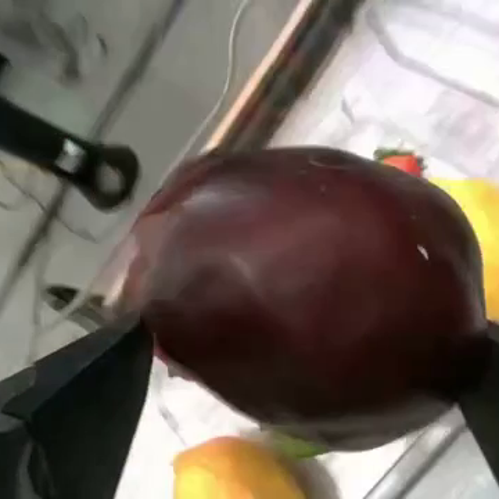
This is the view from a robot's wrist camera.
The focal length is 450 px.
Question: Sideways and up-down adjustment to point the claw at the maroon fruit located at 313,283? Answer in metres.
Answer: 0.000 metres to the right and 0.024 metres up.

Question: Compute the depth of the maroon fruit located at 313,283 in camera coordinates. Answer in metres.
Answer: It's roughly 0.077 metres from the lens.

